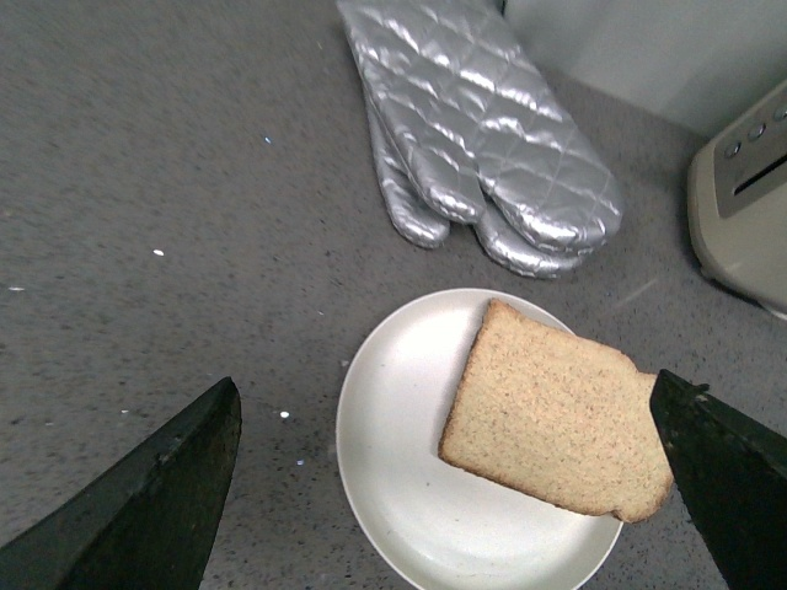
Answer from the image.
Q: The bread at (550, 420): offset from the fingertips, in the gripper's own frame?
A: 8.7 centimetres to the right / 14.8 centimetres down / 14.6 centimetres forward
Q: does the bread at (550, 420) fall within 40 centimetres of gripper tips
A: yes
